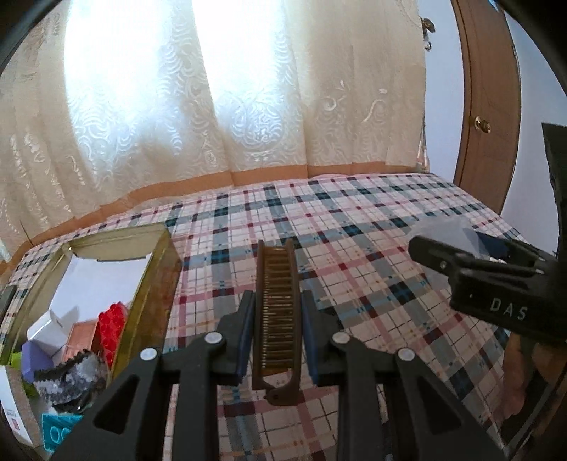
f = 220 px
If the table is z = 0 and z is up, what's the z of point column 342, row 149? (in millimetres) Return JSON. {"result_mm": 57}
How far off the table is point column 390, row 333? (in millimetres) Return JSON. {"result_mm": 0}
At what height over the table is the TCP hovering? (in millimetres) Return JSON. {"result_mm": 48}
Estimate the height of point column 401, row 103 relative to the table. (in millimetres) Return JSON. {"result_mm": 175}
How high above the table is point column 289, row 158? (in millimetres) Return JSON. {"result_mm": 46}
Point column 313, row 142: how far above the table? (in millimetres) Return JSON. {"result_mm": 72}
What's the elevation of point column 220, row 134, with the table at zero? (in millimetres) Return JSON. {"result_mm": 108}
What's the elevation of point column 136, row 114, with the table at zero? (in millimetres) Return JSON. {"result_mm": 184}
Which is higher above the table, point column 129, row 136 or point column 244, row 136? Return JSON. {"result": "point column 129, row 136"}
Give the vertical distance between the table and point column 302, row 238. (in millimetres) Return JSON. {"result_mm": 0}
